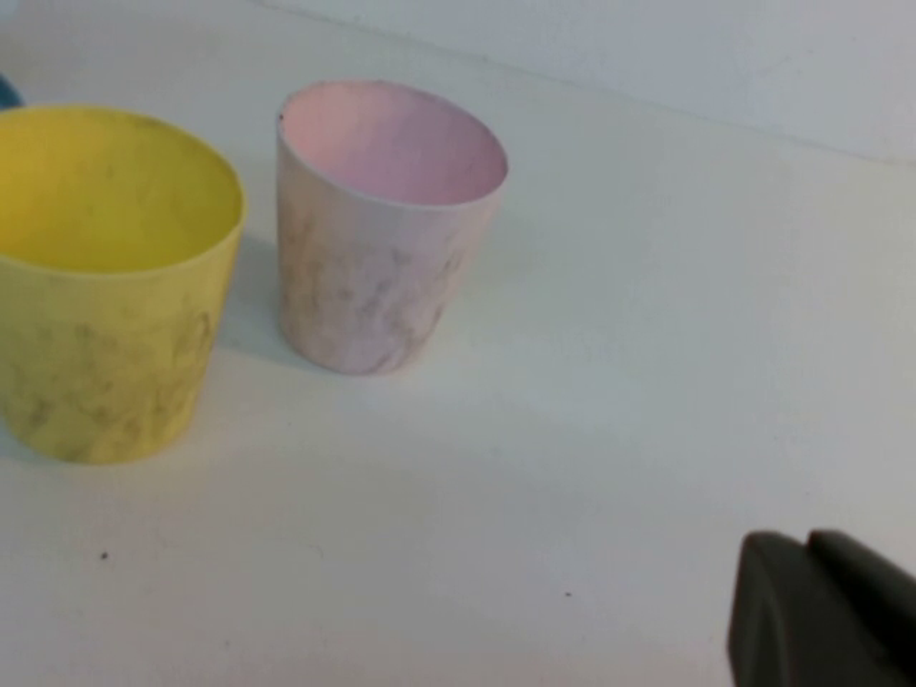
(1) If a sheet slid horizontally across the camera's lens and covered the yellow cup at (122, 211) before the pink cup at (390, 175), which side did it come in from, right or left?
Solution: left
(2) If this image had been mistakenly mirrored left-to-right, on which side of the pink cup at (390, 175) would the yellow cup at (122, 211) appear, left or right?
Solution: right
